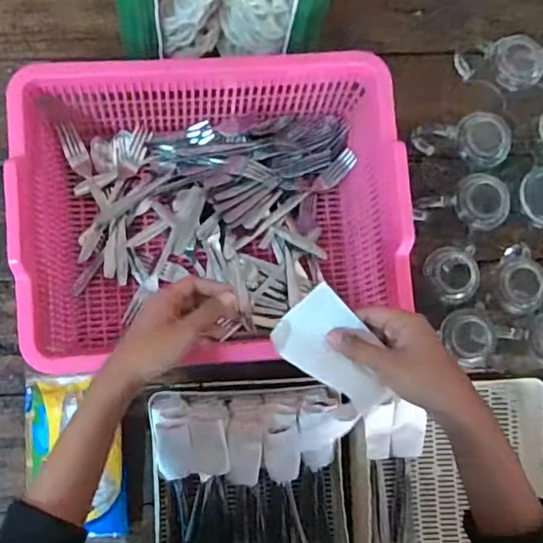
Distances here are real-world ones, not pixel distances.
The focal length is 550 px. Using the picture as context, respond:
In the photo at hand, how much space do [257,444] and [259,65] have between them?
0.411 meters

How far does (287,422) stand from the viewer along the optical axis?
566 millimetres

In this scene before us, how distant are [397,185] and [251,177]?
0.535ft

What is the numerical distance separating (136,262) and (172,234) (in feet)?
0.172

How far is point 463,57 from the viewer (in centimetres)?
76.5

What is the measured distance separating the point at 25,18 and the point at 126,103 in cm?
20.2

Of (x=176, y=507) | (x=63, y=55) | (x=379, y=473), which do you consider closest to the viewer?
(x=176, y=507)

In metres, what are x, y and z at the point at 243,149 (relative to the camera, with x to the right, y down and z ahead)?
(-0.035, -0.136, 0.656)

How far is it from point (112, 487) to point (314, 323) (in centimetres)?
29.4

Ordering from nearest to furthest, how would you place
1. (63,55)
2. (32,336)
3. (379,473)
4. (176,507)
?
(32,336)
(176,507)
(379,473)
(63,55)

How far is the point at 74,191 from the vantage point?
62.8 cm

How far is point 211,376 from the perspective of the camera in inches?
24.38

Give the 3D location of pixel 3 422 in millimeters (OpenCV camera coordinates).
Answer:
(-309, 174, 589)

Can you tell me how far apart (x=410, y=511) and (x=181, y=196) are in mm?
454

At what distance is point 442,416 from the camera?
0.426m

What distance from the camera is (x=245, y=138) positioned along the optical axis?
67.1 centimetres

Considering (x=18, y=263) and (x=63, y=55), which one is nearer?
(x=18, y=263)

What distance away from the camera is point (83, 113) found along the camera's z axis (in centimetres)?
61.7

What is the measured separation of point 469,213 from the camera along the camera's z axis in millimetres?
646

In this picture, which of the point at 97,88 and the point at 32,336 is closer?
the point at 32,336

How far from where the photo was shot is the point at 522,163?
0.734 metres

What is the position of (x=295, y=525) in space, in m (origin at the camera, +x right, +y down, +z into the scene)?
(0.027, 0.283, 0.583)

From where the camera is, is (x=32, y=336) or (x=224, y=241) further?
(x=224, y=241)
